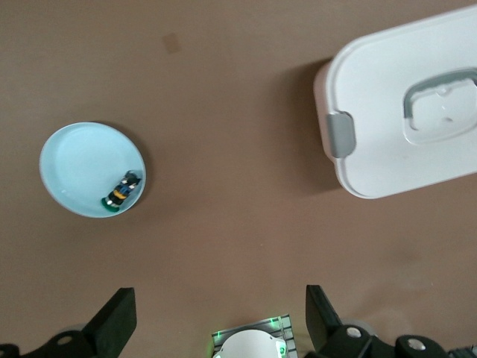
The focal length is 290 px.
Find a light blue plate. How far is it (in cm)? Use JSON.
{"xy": [86, 156], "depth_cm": 54.0}
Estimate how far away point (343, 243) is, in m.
0.65
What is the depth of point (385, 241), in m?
0.66
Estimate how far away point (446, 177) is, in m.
0.45
